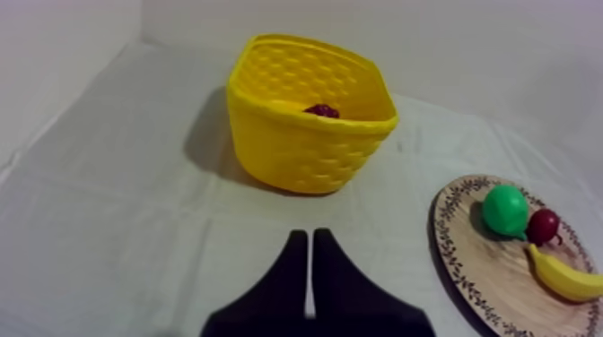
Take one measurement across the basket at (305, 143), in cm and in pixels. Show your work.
Physical size ≈ 17.0 cm
Edges: (227, 93), (383, 140)
Size in pixels = √((383 - 227)² + (140 - 93)²) = 163 px
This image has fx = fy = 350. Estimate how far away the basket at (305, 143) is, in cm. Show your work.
Distance = focal length × physical size / size in pixels = 350 × 17.0 / 163 = 36.5 cm
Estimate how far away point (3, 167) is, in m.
0.316
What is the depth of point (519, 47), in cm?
60.5
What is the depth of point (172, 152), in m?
0.416
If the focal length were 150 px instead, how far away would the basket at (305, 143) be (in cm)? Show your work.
Distance = focal length × physical size / size in pixels = 150 × 17.0 / 163 = 15.6 cm
